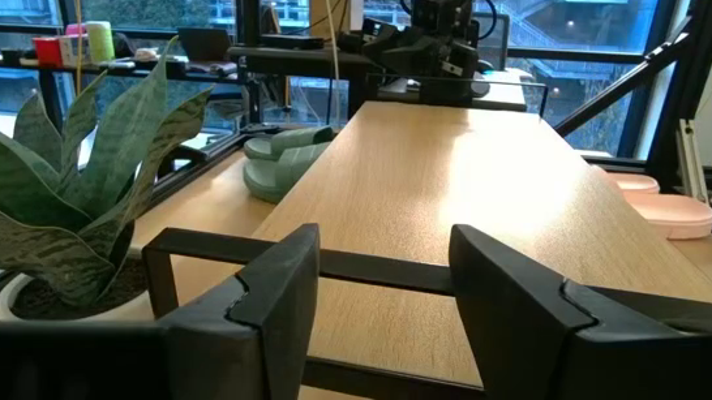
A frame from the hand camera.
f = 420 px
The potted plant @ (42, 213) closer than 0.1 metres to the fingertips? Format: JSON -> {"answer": false}
